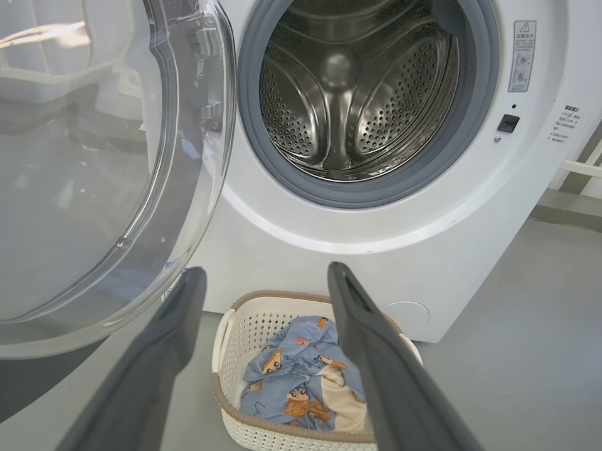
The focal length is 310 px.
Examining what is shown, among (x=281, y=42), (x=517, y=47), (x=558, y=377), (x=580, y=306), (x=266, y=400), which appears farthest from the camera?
(x=580, y=306)

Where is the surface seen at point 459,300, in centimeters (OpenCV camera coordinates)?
(27.0, 12.9, 55.1)

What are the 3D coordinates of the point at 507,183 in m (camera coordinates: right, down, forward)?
(0.273, -0.056, 0.427)

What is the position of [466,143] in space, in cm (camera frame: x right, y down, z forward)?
(21.4, -10.7, 41.4)

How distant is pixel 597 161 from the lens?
1.28 metres

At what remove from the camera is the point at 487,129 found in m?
0.40

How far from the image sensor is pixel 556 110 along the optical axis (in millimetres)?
376

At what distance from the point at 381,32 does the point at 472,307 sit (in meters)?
0.63

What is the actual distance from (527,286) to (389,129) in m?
0.60

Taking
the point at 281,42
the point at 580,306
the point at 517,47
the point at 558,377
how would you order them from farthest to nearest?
the point at 580,306, the point at 558,377, the point at 281,42, the point at 517,47

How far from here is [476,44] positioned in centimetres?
34.8

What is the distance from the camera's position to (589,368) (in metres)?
0.67

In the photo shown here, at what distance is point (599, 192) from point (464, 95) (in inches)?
61.69

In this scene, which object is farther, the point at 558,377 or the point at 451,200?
the point at 558,377

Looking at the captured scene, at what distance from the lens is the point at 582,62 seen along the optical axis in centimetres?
34.7

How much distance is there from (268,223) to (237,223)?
0.05 m

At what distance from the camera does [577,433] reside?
1.777ft

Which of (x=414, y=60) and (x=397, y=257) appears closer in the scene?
(x=397, y=257)

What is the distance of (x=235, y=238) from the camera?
1.563ft

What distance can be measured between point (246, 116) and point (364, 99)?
0.35 metres

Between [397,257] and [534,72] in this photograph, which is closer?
[534,72]

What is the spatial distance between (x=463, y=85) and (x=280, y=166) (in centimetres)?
24.9

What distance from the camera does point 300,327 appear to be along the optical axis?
49.3cm
